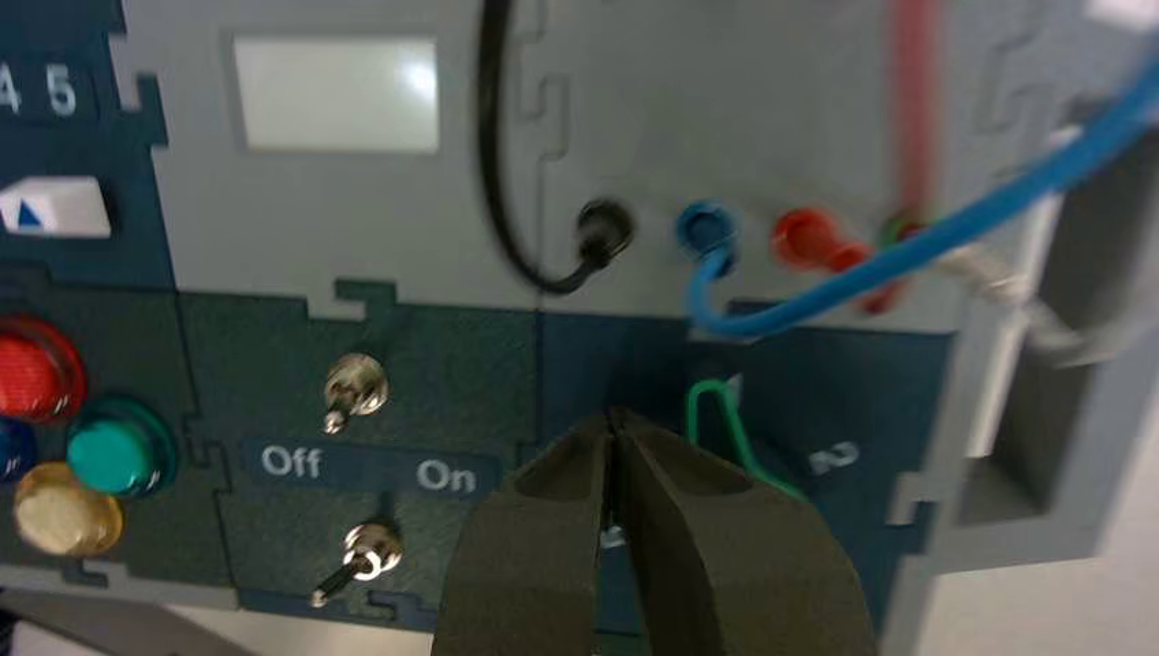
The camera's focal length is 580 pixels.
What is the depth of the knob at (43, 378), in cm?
16.8
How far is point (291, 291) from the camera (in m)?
0.151
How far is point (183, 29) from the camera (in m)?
0.135
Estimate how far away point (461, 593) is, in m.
0.070
